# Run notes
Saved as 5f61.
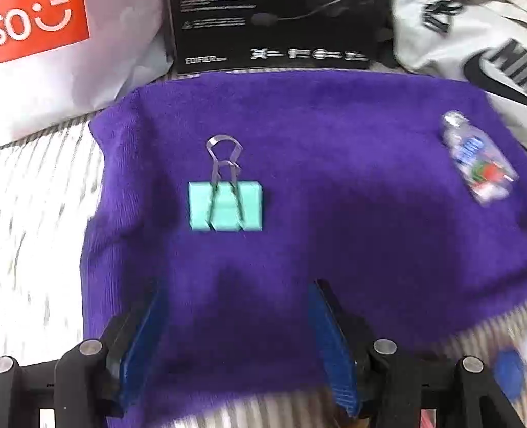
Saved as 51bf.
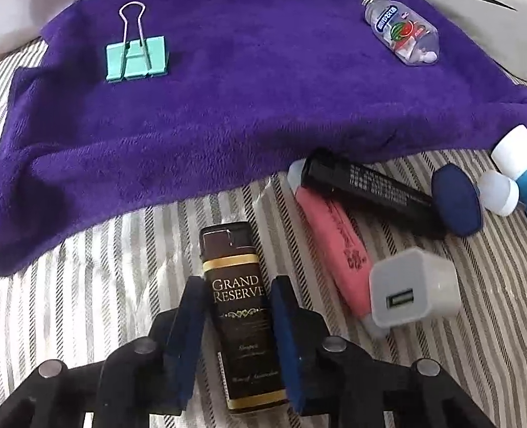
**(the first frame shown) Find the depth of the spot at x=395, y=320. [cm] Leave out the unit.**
16.3

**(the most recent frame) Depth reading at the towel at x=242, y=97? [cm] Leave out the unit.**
17.7

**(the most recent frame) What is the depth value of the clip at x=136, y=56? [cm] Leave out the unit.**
17.6

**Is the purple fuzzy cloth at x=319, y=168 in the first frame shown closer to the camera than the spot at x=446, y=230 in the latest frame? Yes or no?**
no

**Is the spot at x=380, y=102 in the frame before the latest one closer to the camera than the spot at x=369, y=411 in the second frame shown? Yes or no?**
no

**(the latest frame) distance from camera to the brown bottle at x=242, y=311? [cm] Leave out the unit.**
11.3

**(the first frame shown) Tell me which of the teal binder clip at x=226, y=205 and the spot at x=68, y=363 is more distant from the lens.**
teal binder clip at x=226, y=205

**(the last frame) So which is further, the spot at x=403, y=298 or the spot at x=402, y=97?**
spot at x=402, y=97

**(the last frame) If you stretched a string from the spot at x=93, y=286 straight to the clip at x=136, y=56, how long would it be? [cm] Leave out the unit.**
14.7

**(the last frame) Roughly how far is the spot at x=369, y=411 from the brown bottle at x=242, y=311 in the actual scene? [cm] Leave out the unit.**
6.5

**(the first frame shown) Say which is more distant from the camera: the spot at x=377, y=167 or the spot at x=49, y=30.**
spot at x=377, y=167

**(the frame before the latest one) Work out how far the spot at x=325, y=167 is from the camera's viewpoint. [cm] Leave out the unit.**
22.0

